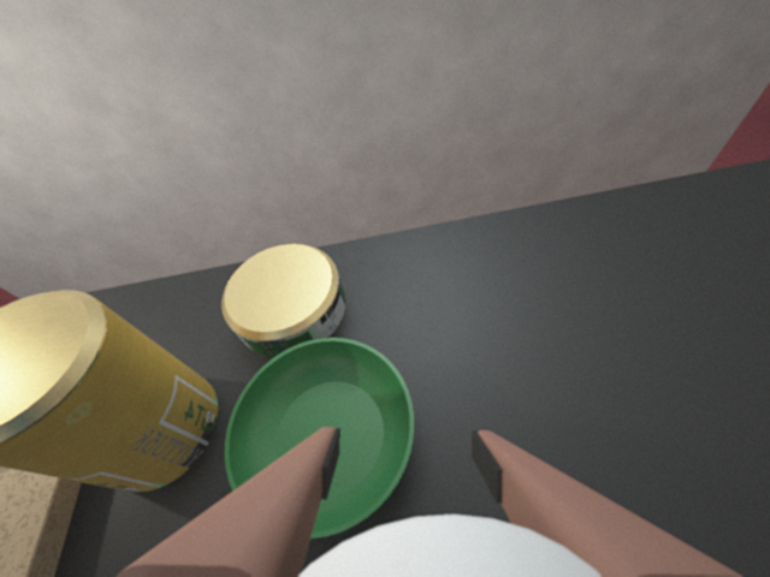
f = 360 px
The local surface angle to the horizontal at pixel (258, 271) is 0°.
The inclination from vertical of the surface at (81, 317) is 90°.
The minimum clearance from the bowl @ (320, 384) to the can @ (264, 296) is 0.7 cm.
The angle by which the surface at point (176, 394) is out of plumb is 0°.
